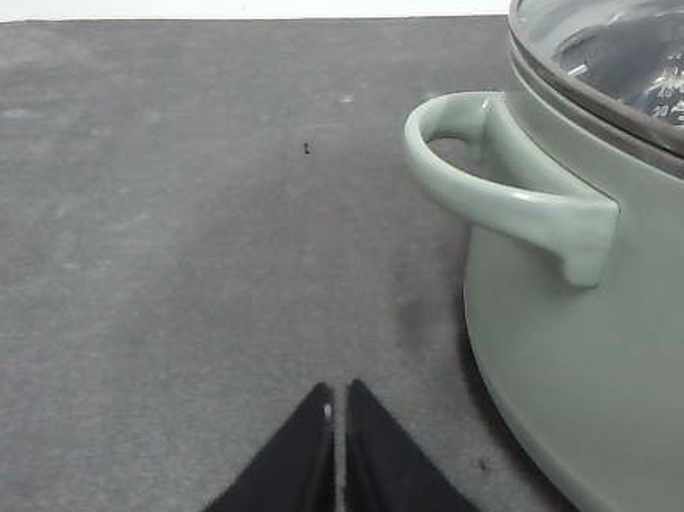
Checking the grey mat seen at column 108, row 260 against pixel column 122, row 56, the one with less depth is the grey mat seen at column 108, row 260.
Of the two, pixel column 215, row 56 and pixel column 137, row 389, the one nearest the camera is pixel column 137, row 389.
Looking through the camera, pixel column 65, row 352 is about 317 mm away.
A string stretched from pixel column 122, row 56 to the grey mat seen at column 108, row 260 would measure 323 mm.
Pixel column 53, row 341 appears at a camera distance of 323 mm.
As the crow flies, pixel column 535, row 476 to pixel column 65, row 352 is 200 mm.
Measured from the camera, pixel column 284, row 176 is 445 mm away.
The real-world distance between pixel column 137, row 389 and pixel column 284, row 176 is approximately 186 mm.
